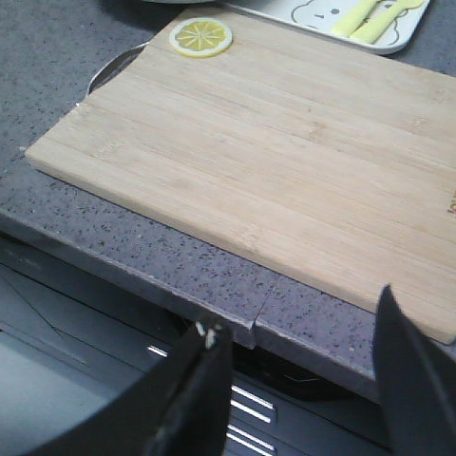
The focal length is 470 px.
how far is the cutting board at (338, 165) away from the gripper tips
Answer in metres.
0.245

